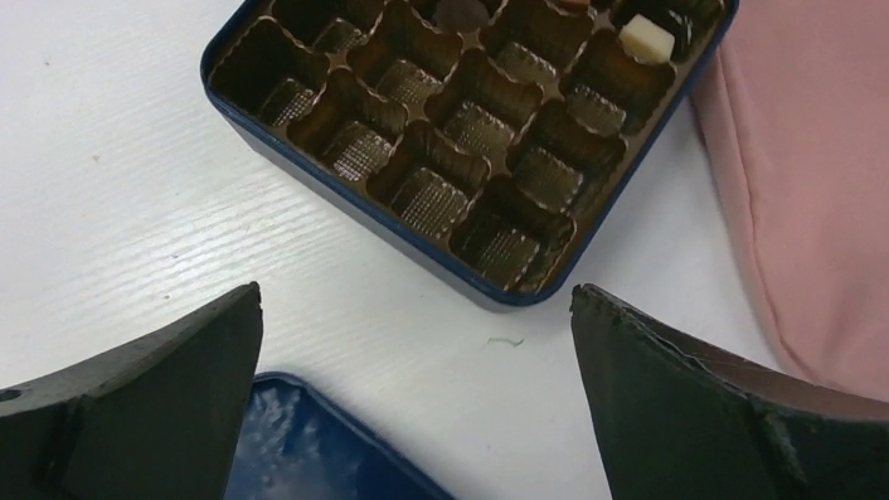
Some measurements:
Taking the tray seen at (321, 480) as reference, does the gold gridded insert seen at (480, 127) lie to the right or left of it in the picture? Right
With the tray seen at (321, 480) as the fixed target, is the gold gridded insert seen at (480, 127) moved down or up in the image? Down
